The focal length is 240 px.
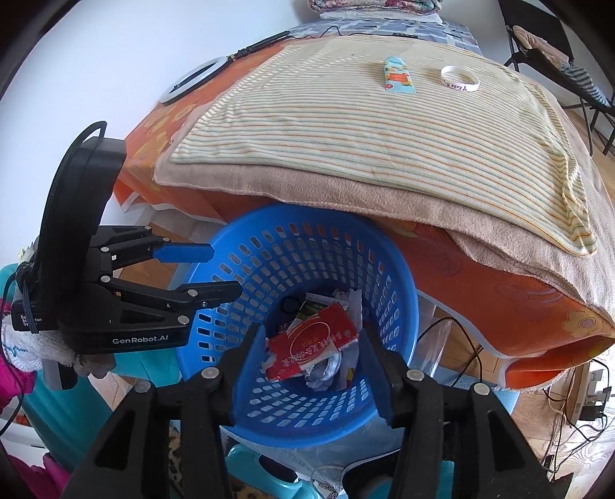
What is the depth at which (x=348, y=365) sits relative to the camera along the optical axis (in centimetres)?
37.4

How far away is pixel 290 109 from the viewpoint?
240 millimetres

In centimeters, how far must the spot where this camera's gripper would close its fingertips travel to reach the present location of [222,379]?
6.3

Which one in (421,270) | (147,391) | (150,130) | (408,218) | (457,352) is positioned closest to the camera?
(147,391)

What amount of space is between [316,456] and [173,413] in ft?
1.357

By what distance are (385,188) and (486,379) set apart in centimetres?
42.6

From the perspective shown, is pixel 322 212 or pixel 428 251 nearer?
pixel 428 251

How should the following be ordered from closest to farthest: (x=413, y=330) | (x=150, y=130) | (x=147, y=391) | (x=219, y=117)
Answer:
(x=147, y=391) → (x=413, y=330) → (x=219, y=117) → (x=150, y=130)

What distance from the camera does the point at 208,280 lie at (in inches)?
10.91

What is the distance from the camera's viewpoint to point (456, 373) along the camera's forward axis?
0.352 meters

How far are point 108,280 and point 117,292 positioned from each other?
0.011 metres

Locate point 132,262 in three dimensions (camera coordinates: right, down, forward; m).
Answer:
(-0.144, -0.003, 0.152)

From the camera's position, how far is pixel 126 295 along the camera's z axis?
0.362 ft

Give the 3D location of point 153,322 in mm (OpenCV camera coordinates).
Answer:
(-86, 31, 108)

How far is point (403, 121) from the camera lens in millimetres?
191

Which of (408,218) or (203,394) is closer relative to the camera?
(203,394)

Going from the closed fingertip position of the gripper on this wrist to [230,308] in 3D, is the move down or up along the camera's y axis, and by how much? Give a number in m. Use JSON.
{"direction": "down", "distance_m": 0.024}

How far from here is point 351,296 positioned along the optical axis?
396 millimetres

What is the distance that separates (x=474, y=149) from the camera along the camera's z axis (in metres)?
0.161

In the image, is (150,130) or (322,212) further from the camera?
(150,130)

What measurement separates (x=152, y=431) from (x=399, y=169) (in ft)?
0.701

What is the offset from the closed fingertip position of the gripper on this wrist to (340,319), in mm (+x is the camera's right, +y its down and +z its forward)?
(49, 47, 237)

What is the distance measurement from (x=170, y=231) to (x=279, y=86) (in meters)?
0.618

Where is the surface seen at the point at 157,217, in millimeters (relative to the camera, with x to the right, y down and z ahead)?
(-583, -190, 757)

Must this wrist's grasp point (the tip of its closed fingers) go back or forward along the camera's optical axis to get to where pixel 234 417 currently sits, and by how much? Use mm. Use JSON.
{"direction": "back", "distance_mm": 67}

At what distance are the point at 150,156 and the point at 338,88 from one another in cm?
35.3

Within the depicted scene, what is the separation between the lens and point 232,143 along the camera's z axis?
0.789 feet
